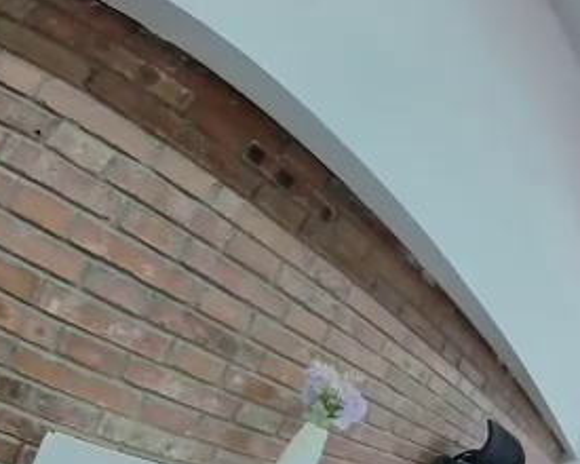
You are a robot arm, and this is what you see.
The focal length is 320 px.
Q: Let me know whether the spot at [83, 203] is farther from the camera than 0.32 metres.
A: Yes
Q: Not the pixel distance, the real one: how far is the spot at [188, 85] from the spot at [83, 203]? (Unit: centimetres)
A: Around 29.3 centimetres
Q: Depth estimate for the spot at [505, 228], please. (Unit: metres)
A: Around 0.864 metres
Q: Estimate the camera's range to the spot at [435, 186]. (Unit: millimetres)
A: Around 709 millimetres
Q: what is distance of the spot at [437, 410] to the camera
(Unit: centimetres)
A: Around 89.0 centimetres
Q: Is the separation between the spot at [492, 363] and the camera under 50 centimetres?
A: No
